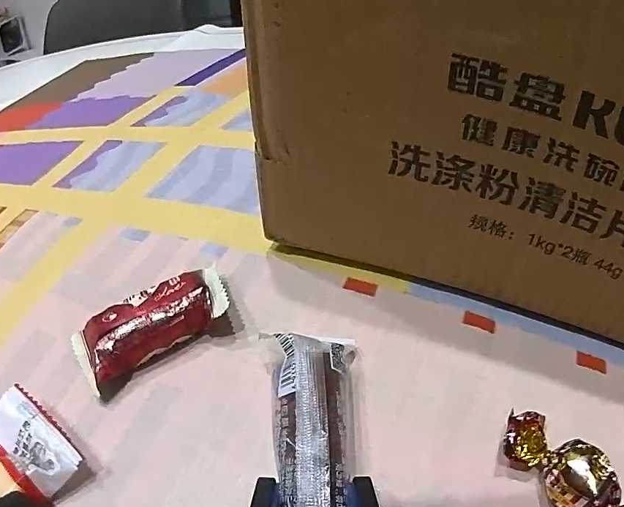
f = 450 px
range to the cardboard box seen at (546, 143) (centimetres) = 12
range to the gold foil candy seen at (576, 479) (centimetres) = 10
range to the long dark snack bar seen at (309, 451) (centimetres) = 11
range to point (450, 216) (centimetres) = 15
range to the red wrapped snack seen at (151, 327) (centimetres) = 15
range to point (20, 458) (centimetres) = 11
